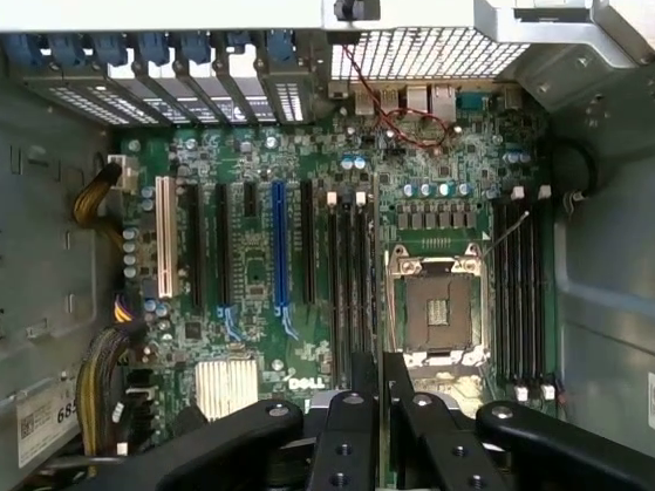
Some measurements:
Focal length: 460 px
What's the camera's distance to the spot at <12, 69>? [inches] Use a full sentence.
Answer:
The image puts the spot at <12, 69> at a depth of 9.1 inches.
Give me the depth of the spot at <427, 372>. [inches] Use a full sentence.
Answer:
In camera coordinates, the spot at <427, 372> has a depth of 13.6 inches.
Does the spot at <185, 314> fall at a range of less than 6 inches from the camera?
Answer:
no
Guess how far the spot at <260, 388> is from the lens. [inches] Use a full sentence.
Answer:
In this image, the depth of the spot at <260, 388> is roughly 13.7 inches.
